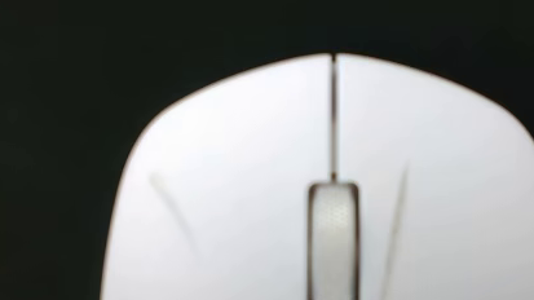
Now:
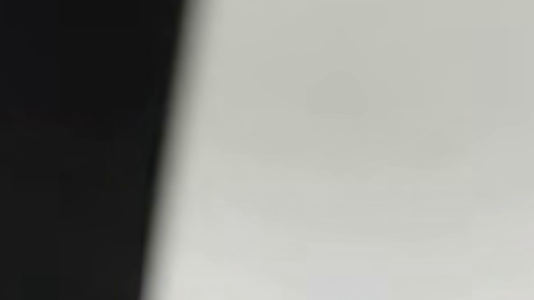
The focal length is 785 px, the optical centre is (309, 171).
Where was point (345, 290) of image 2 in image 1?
out of view
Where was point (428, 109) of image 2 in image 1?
out of view
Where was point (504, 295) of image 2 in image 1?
out of view
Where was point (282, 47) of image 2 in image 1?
out of view
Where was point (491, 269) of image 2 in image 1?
out of view
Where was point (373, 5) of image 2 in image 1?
out of view
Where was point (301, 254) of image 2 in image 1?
out of view
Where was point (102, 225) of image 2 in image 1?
out of view
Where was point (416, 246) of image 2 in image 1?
out of view
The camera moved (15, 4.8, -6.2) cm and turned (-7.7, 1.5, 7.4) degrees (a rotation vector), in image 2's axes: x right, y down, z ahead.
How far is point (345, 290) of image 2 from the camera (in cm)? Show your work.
Match in image 1: out of view, so can't triangulate
Depth ~ 23.4 cm
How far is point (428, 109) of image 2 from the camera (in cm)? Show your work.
Match in image 1: out of view, so can't triangulate
Depth ~ 22.3 cm
